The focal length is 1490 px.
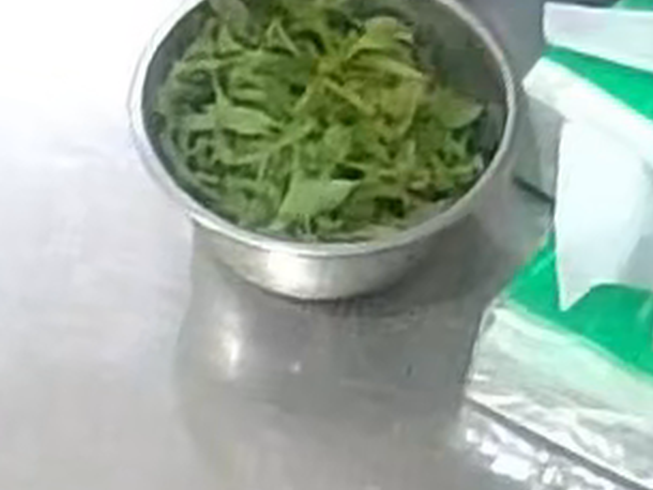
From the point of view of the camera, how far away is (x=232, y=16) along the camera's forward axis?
71.4 centimetres

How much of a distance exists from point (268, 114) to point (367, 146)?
0.056 meters

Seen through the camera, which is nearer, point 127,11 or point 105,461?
point 105,461

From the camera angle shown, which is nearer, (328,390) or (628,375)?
(628,375)

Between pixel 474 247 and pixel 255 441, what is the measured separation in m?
0.144

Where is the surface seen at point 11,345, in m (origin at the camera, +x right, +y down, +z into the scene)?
(-0.152, 0.048, 0.711)

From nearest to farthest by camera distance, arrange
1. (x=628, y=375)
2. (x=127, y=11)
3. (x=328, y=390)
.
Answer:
(x=628, y=375) < (x=328, y=390) < (x=127, y=11)

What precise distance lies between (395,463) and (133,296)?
16.1cm

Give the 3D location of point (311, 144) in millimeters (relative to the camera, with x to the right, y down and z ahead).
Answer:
(-7, -45, 671)

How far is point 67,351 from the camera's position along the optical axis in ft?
2.316

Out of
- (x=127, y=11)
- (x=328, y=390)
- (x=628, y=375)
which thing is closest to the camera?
(x=628, y=375)

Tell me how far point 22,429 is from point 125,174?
0.542 ft

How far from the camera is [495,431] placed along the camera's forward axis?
66.8cm

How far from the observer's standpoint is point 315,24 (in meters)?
0.713

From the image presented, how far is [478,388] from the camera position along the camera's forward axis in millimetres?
664

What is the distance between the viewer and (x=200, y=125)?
69.0cm

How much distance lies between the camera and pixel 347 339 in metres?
0.704

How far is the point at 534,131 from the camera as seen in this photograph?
0.748 metres

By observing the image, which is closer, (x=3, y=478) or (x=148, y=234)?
(x=3, y=478)

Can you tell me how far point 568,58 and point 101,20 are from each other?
1.009 ft

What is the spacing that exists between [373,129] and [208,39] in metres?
0.099

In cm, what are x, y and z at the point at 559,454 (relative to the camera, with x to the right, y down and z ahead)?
(10.2, 9.2, 65.8)

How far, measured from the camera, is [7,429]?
68.1cm
